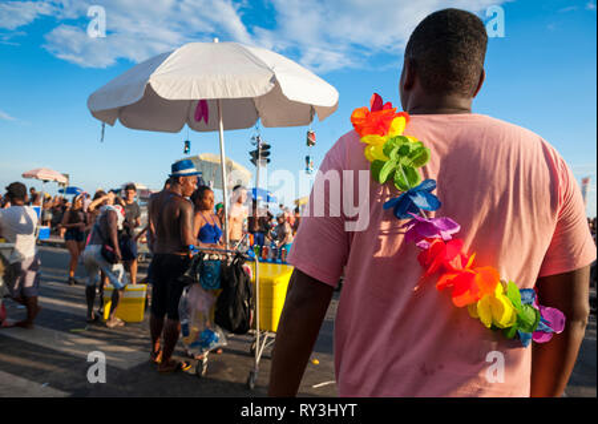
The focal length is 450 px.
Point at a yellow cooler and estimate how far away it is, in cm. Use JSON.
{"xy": [271, 293], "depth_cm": 372.7}
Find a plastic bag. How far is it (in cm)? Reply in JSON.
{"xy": [199, 320], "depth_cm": 378.9}
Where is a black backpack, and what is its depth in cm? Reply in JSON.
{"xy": [234, 299], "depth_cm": 349.0}
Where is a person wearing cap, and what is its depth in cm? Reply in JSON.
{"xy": [170, 261], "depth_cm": 381.3}
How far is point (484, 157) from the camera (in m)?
1.469
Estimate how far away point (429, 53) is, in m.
1.577
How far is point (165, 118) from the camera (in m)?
4.999
